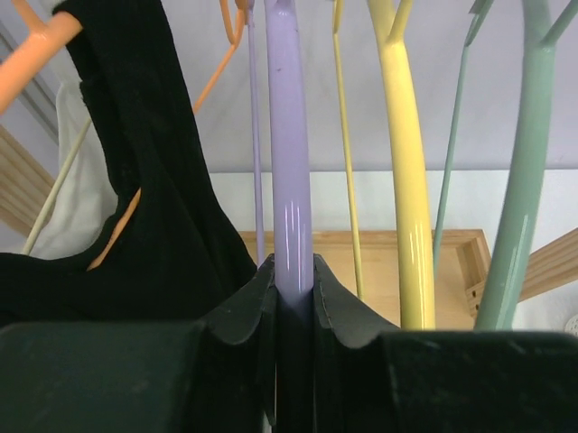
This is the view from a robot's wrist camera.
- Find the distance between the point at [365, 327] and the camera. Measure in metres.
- about 0.075 metres
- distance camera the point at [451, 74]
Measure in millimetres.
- about 531 millimetres
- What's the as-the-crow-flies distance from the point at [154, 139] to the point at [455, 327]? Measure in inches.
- about 21.8 inches
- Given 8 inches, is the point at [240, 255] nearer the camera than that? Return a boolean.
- false
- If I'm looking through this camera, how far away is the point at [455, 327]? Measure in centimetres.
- about 57.6 centimetres
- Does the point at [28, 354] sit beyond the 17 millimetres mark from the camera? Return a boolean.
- true
